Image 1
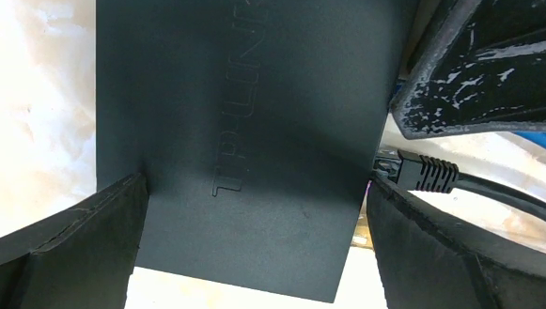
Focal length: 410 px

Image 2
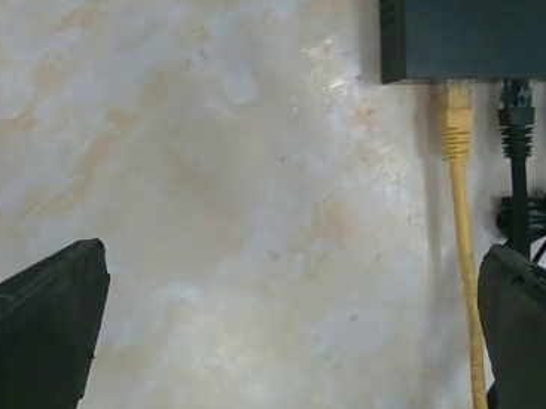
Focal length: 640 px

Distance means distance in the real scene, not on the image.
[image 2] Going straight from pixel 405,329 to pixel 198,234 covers 103 millimeters.
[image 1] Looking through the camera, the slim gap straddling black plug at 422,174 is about 152 millimeters away.
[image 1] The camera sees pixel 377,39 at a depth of 123 millimeters.
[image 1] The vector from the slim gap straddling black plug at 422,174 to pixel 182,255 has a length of 97 millimeters.
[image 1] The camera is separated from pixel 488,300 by 74 millimeters.
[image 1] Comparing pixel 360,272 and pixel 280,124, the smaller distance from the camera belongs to pixel 280,124.
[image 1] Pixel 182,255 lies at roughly 161 millimeters from the camera.
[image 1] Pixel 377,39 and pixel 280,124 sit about 41 millimeters from each other.
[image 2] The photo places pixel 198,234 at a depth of 266 millimeters.
